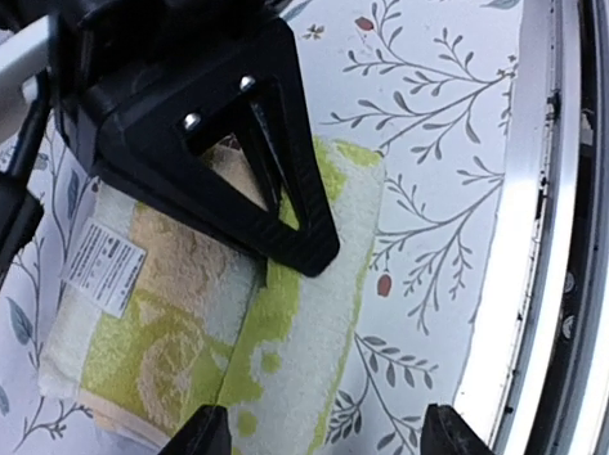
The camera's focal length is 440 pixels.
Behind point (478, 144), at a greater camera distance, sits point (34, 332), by 1 in.
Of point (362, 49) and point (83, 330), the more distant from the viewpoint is point (362, 49).
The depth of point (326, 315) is 6 in.
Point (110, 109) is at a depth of 4 in.
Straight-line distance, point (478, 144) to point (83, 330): 7 in.
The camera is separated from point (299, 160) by 5 in.
